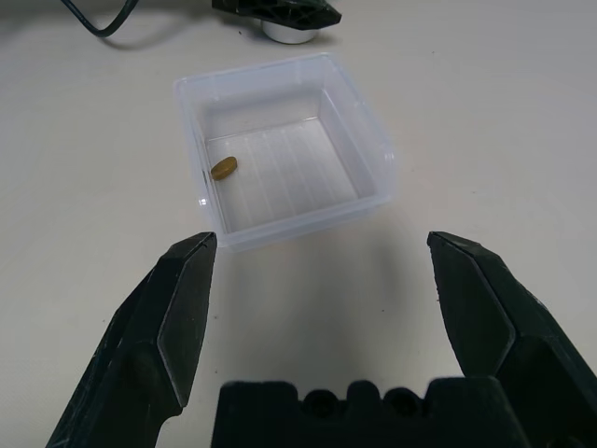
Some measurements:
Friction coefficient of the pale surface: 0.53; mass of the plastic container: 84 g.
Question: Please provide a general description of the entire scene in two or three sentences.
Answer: A translucent, square plastic container rests on a plain, pale surface, with a small brown, oval object inside it near its left side. Dark gripper fingers extend into view from the lower left and lower right. Part of a black cable and a dark object above a round white piece are visible along the top edge.

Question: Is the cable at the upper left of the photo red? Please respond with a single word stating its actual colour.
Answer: Black

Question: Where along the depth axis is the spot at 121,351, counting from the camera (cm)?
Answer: Estimated at 7 centimeters.

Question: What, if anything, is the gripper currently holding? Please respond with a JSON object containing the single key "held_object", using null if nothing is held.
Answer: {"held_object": null}

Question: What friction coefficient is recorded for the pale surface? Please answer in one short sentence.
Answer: The recorded friction coefficient of the pale surface is 0.53.

